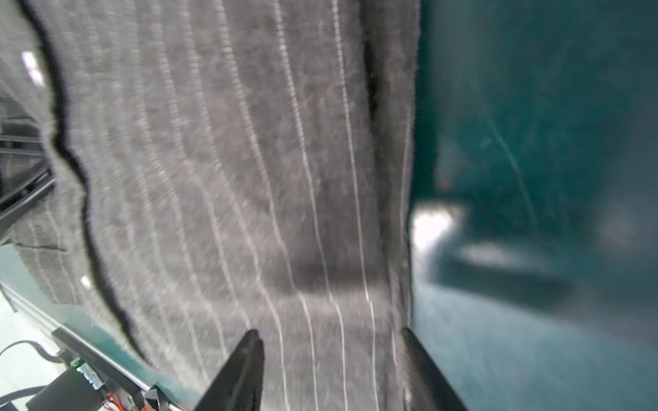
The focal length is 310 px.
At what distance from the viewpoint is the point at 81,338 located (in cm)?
41.6

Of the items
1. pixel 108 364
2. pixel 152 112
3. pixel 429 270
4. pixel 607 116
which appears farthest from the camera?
pixel 108 364

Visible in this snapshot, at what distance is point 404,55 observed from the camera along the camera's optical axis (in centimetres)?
8.1

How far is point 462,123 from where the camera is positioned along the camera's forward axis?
0.084 m

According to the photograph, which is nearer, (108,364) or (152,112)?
(152,112)

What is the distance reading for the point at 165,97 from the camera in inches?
3.37

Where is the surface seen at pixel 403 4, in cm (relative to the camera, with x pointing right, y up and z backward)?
(1.9, 4.8, -7.5)

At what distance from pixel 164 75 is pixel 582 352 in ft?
0.464

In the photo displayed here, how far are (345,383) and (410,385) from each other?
0.060 metres

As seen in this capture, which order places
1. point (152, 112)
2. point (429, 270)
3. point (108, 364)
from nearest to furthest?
point (152, 112)
point (429, 270)
point (108, 364)

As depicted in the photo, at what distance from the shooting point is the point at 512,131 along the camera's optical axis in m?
0.079

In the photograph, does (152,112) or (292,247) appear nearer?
(152,112)

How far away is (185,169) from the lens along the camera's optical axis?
10.0cm

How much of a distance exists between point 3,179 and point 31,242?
0.047m

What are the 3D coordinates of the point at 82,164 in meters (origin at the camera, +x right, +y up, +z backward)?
(-0.098, 0.016, -0.120)

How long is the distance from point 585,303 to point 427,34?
0.266 ft

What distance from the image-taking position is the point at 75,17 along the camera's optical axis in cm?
8.4

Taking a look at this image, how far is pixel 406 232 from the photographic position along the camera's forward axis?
108 millimetres

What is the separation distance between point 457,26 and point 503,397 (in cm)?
11.9

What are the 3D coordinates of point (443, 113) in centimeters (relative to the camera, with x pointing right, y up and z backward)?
(3.1, 2.4, -8.5)

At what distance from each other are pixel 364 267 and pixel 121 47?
0.098 meters

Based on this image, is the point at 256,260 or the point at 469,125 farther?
the point at 256,260

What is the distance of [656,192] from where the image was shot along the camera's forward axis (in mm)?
72
